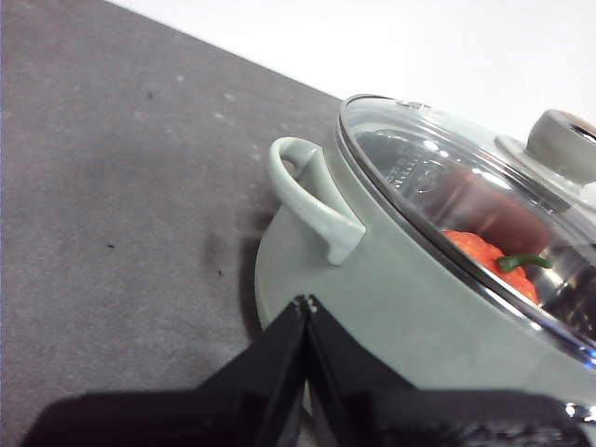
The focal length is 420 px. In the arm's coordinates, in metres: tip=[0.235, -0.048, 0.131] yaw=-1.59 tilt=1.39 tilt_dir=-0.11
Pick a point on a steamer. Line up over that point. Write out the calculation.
Steamer: at (391, 298)
Going straight down, the gripper lands: below the picture
Offset right in the picture ≈ 0.046 m
Offset up in the picture ≈ 0.049 m
Picture right, in the arm's axes = (cos(yaw), sin(yaw)) = (cos(-1.59), sin(-1.59)) = (-0.019, -1.000)
Picture up, in the arm's axes = (-sin(yaw), cos(yaw)) = (1.000, -0.019)
Move = offset right * picture right + offset up * picture up = 0.046 * (-0.019, -1.000) + 0.049 * (1.000, -0.019) = (0.048, -0.047) m
Target = tip + move = (0.235, -0.048) + (0.048, -0.047) = (0.283, -0.095) m
Length of the move = sqrt(0.048^2 + (-0.047)^2) = 0.067 m
Lined up already (within 0.02 m)? 0.067 >= 0.02, so no
